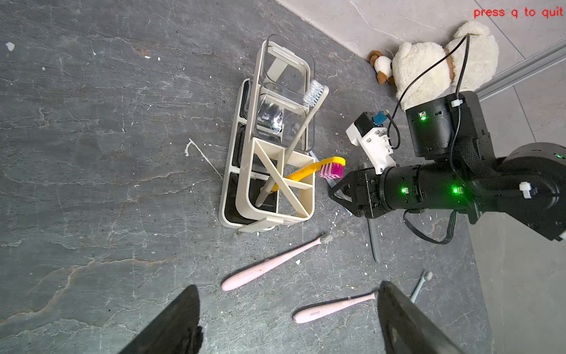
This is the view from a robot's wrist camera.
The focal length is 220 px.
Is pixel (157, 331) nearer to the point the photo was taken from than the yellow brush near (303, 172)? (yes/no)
yes
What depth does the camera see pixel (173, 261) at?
0.270 metres
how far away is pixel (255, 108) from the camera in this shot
0.268 metres
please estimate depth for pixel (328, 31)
0.581 metres
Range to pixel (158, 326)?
0.077 metres
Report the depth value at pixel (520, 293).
0.542 metres
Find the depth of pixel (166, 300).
0.256 metres
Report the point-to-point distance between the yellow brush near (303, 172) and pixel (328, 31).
0.504 metres
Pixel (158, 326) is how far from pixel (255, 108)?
0.228 metres
